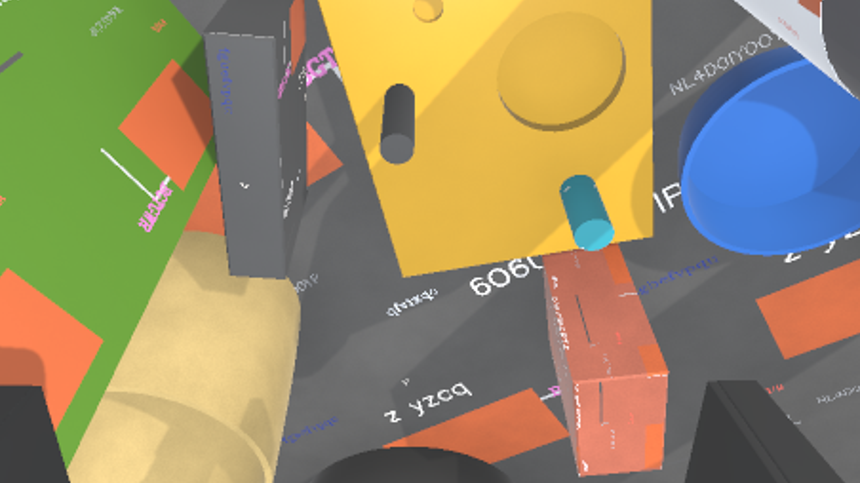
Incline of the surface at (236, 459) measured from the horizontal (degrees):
89 deg
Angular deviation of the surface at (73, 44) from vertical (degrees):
0 deg
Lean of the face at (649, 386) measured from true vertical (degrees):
90 deg
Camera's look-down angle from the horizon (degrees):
52 deg
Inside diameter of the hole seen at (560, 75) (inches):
2 inches
